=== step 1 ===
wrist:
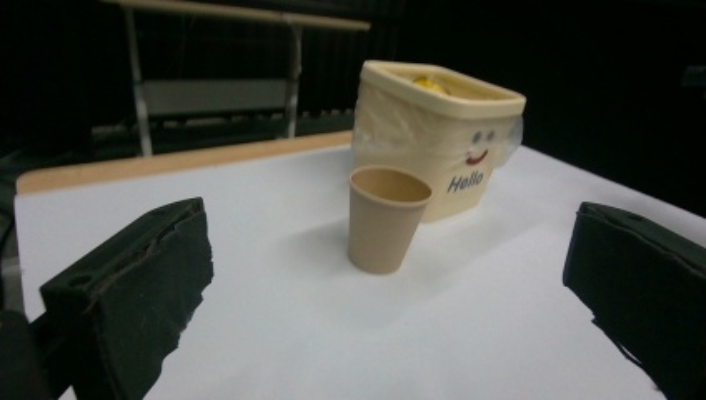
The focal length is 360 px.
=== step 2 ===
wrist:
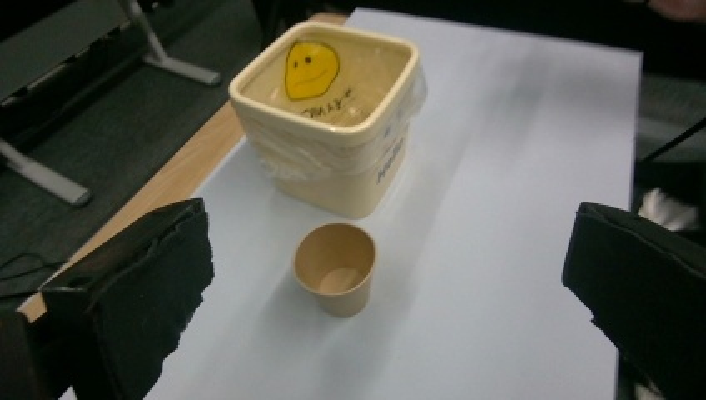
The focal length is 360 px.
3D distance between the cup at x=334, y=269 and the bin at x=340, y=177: 102 mm
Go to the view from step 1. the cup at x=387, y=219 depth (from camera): 297 mm
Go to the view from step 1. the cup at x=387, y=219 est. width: 59 mm
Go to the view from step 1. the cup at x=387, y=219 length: 98 mm
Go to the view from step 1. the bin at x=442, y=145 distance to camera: 373 mm
